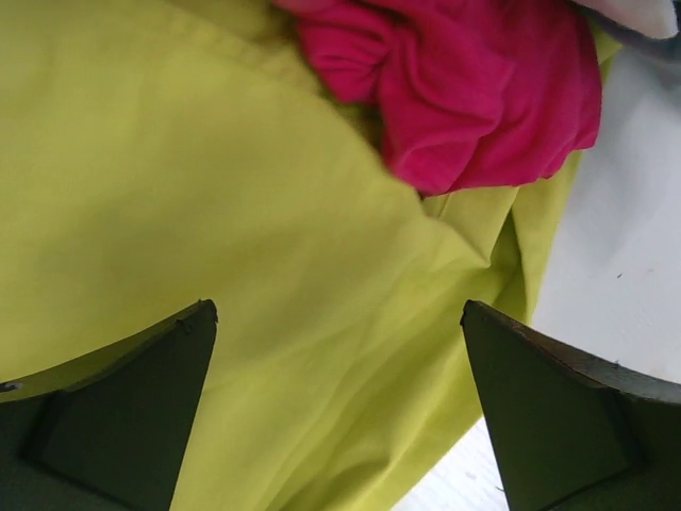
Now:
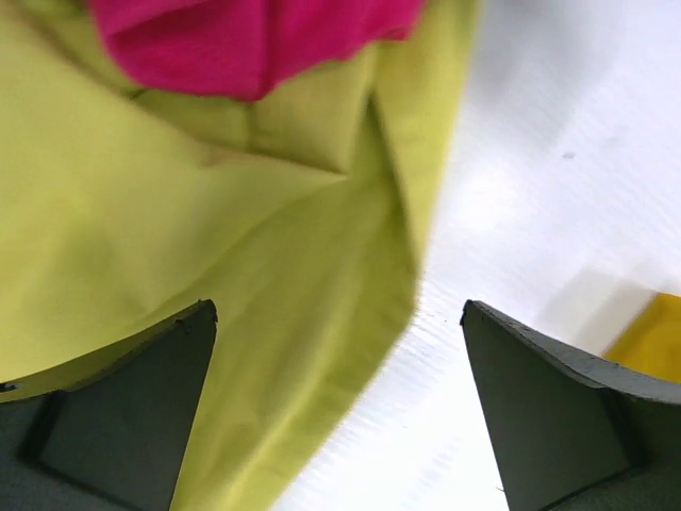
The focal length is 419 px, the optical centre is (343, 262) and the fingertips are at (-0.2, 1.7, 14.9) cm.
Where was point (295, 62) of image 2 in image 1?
[481, 180]
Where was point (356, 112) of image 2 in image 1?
[502, 221]
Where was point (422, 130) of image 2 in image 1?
[541, 242]
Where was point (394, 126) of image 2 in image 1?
[523, 236]
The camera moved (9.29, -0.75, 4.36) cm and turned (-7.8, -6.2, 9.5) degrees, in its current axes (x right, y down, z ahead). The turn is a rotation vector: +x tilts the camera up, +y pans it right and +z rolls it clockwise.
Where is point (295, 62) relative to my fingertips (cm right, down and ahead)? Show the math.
In image 1: (481, 180)
Lens distortion: small
Without the rotation = (481, 180) rotated by (7.8, 6.2, -9.5) degrees = (518, 86)
Parallax in x = 518 − 295 = 223 px
Pixels from centre = 518 − 343 = 175 px
Depth = (focal length × move right − pixels from centre × move ahead) / parallax = (419 × 9.29 − 175 × 4.36) / 223 = (3892.51 − 763) / 223 = 3129.51 / 223 = 14.0 cm
Right of the camera = (x − centre x) × depth / focal length = (295 − 343) × 14.0 / 419 = -1.6 cm
Down from the camera = (y − centre y) × depth / focal length = (62 − 262) × 14.0 / 419 = -6.7 cm
From the fingertips = (right, down, depth) − fingertips = (-1.6, -6.7, 14.0) − (-0.2, 1.7, 14.9) = (-1.4, -8.4, -0.9) cm
Between the fingers? no
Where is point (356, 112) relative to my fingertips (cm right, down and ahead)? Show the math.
In image 1: (502, 221)
Lens distortion: small
Without the rotation = (502, 221) rotated by (7.8, 6.2, -9.5) degrees = (547, 127)
Parallax in x = 547 − 356 = 191 px
Pixels from centre = 547 − 343 = 204 px
Depth = (focal length × move right − pixels from centre × move ahead) / parallax = (419 × 9.29 − 204 × 4.36) / 191 = (3892.51 − 889.44) / 191 = 3003.07 / 191 = 15.7 cm
Right of the camera = (x − centre x) × depth / focal length = (356 − 343) × 15.7 / 419 = 0.5 cm
Down from the camera = (y − centre y) × depth / focal length = (112 − 262) × 15.7 / 419 = -5.6 cm
From the fingertips = (right, down, depth) − fingertips = (0.5, -5.6, 15.7) − (-0.2, 1.7, 14.9) = (0.7, -7.3, 0.8) cm
Between the fingers? no
